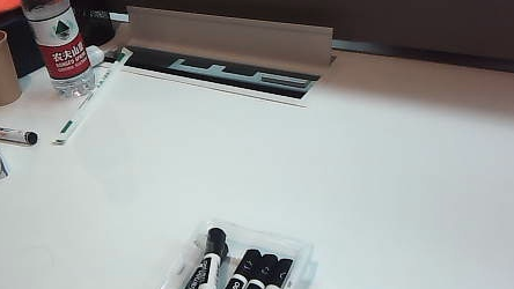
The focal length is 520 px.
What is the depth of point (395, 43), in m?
0.704
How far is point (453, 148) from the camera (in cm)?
55.9
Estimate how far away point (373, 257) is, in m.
0.464
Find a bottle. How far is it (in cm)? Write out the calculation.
Location: (46, 7)
Endpoints: (28, 20), (70, 6)
Apparent size = √((70 − 28)² + (20 − 6)²) = 44 px
Actual size ≈ 5.9 cm
Depth = focal length × actual size / apparent size = 520 × 5.9 / 44 = 69.7 cm
